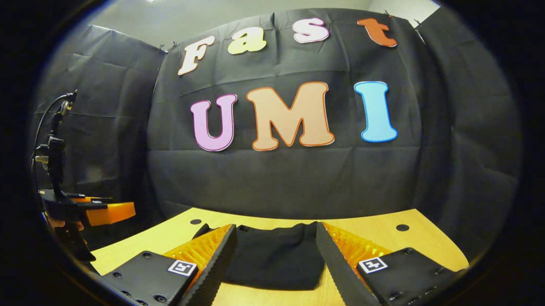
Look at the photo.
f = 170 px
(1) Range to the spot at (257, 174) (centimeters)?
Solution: Approximately 74.7cm.
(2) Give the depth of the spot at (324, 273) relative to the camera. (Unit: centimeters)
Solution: Approximately 31.1cm.
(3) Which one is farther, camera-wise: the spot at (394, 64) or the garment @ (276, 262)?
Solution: The spot at (394, 64).
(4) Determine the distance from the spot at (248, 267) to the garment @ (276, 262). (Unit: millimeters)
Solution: Approximately 71mm.
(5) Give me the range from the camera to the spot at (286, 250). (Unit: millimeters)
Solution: Approximately 401mm.
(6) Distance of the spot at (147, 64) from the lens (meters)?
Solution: Approximately 0.879m.
